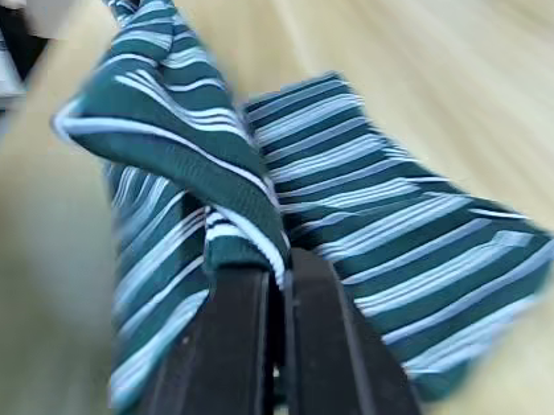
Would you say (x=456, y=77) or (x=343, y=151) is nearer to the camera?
(x=343, y=151)

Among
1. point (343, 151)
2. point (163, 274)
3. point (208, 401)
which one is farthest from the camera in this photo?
point (343, 151)

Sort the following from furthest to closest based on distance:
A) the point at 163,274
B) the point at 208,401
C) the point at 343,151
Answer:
the point at 343,151 → the point at 163,274 → the point at 208,401

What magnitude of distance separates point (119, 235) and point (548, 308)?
0.21m

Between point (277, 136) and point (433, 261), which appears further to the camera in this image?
point (277, 136)

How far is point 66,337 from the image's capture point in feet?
0.57

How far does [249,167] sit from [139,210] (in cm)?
9.7

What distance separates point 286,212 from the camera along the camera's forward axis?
19.6 cm

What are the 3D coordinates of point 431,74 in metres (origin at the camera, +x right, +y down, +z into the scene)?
(0.129, -0.111, 0.339)

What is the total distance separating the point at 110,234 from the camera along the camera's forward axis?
217 mm

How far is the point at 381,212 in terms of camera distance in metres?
0.19

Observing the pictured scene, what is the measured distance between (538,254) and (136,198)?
0.18 meters

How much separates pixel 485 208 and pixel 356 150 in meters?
0.08

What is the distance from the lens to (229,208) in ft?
0.31

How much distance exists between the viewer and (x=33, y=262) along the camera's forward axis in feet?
0.67

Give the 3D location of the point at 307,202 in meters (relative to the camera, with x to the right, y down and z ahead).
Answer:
(0.015, -0.002, 0.201)

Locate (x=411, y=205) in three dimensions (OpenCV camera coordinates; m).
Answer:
(0.064, -0.001, 0.189)

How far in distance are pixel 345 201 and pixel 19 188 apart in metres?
0.20

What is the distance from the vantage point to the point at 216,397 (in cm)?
6.0

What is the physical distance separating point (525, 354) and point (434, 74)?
0.817 feet

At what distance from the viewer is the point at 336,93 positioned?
30.0cm

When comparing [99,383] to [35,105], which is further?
[35,105]

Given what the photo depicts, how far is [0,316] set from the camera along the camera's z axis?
183 mm
